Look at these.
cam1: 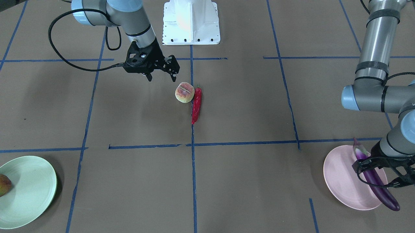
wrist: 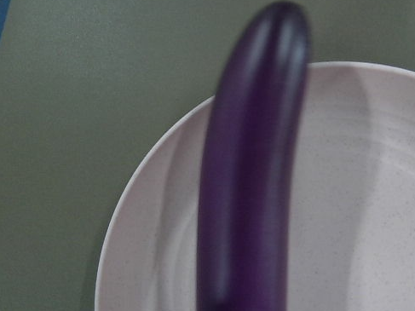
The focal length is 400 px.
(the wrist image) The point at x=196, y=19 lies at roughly 9.5 in from the camera.
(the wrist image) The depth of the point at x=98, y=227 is 9.5 in.
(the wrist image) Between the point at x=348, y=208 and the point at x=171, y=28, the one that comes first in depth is the point at x=348, y=208.
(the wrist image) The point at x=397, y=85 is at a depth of 7.3 in.
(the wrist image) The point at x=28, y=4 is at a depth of 10.7 in.
